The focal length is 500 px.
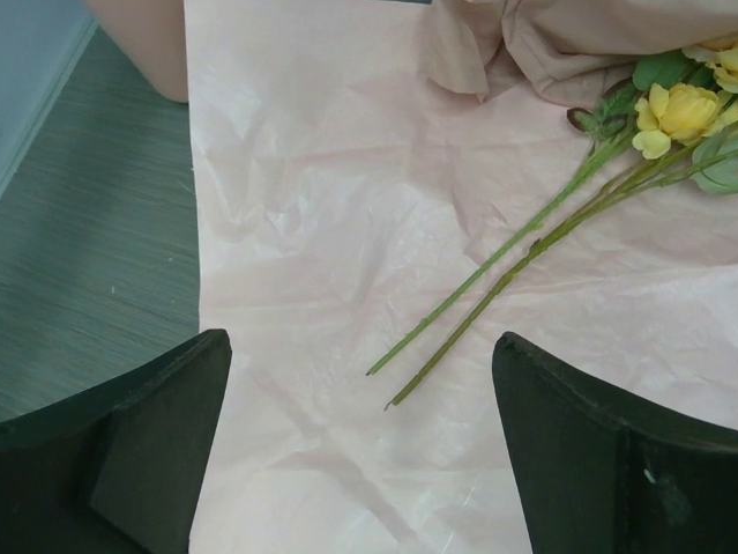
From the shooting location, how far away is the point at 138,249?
0.52 metres

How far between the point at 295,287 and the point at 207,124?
15.9 centimetres

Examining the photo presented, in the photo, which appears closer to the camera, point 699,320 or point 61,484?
point 61,484

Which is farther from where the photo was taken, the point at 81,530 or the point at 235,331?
the point at 235,331

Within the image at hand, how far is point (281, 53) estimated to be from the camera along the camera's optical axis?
43.6cm

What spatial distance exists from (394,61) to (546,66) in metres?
0.13

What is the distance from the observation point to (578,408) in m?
0.09

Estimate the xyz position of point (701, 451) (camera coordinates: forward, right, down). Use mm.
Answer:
(58, 39, 21)

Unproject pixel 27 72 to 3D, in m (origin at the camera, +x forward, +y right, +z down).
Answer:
(0.657, -0.454, -0.271)

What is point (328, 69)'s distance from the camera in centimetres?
45.1

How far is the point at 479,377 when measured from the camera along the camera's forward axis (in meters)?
0.39

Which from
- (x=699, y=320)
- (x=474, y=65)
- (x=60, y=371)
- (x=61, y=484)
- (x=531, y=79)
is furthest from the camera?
(x=60, y=371)

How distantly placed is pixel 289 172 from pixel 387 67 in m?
0.13

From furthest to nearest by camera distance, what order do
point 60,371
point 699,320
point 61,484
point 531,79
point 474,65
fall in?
1. point 60,371
2. point 531,79
3. point 474,65
4. point 699,320
5. point 61,484

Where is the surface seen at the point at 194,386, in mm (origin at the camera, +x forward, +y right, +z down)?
(121, -43, 27)

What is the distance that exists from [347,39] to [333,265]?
8.06 inches

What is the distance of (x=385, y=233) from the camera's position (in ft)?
1.42

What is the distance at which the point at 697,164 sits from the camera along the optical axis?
0.37 metres

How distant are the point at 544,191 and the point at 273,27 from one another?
271mm

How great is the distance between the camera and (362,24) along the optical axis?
45.3cm

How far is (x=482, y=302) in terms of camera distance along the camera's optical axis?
0.39 metres

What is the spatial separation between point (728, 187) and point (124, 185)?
0.56 m

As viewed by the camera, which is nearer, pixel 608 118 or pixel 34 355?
pixel 608 118
